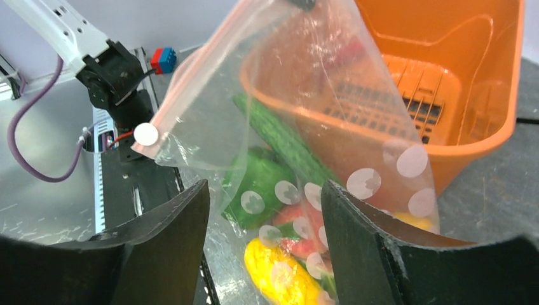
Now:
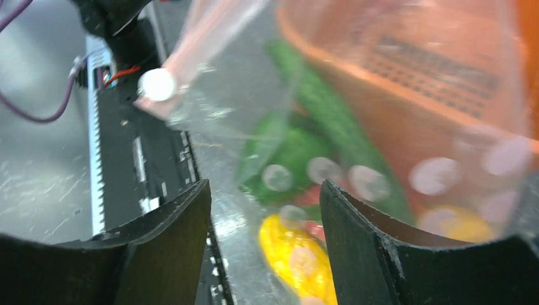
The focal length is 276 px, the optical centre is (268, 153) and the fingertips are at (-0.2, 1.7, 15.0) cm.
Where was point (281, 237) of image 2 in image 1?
[261, 256]
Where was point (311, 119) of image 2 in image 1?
[273, 151]
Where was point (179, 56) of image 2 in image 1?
[160, 112]
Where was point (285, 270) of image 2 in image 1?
[267, 286]
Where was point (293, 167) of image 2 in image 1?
[264, 191]
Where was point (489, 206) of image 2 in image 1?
[414, 203]
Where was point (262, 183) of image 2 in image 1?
[241, 208]
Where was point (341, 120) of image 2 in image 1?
[296, 148]
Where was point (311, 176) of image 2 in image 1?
[279, 198]
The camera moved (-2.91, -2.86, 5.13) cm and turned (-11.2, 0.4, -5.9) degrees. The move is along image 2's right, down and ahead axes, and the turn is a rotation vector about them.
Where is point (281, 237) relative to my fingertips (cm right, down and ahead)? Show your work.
Match in image 1: (261, 256)
Lens distortion: small
Corrected for the turn = (261, 256) rotated by (11.2, -0.4, 5.9) degrees = (252, 197)
Shift in y = 197 - 237 = -40 px
Pixels from centre = 197 - 153 = 44 px
Depth = (focal length * move down - pixels from centre * move ahead) / shift = (276 * (-2.86) - 44 * 5.13) / (-40) = (-789.36 - 225.72) / (-40) = -1015.08 / (-40) = 25.4 cm
Right of the camera = (x - centre x) * depth / focal length = (281 - 268) * 25.4 / 276 = 1.2 cm
Down from the camera = (y - centre y) * depth / focal length = (237 - 153) * 25.4 / 276 = 7.7 cm
Offset = (right, down, depth) - fingertips = (1.2, 7.7, 25.4) - (-0.2, 1.7, 15.0) = (1.4, 6.0, 10.4) cm
Between the fingers? no
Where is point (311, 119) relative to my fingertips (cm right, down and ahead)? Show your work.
Match in image 1: (273, 151)
Lens distortion: small
Corrected for the turn = (273, 151) rotated by (11.2, -0.4, 5.9) degrees = (274, 97)
Shift in x = 274 - 311 = -37 px
Pixels from centre = 274 - 268 = 6 px
Depth = (focal length * move right - pixels from centre * move ahead) / shift = (276 * (-2.91) - 6 * 5.13) / (-37) = (-803.16 - 30.78) / (-37) = -833.94 / (-37) = 22.5 cm
Right of the camera = (x - centre x) * depth / focal length = (311 - 268) * 22.5 / 276 = 3.5 cm
Down from the camera = (y - centre y) * depth / focal length = (119 - 153) * 22.5 / 276 = -2.8 cm
Offset = (right, down, depth) - fingertips = (3.5, -2.8, 22.5) - (-0.2, 1.7, 15.0) = (3.7, -4.5, 7.5) cm
Between the fingers? no
